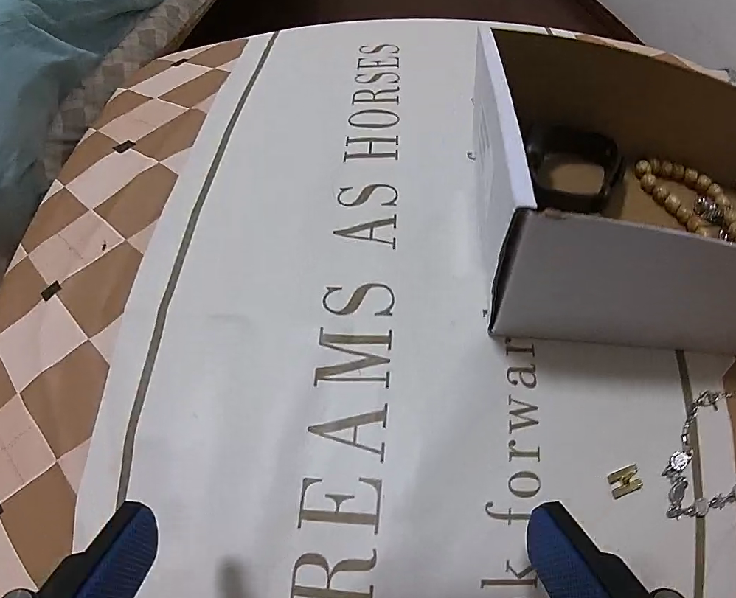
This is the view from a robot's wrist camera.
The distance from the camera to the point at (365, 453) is 15 cm.
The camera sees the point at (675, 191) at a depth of 20 cm.
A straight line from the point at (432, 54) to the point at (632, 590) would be 32 cm long.
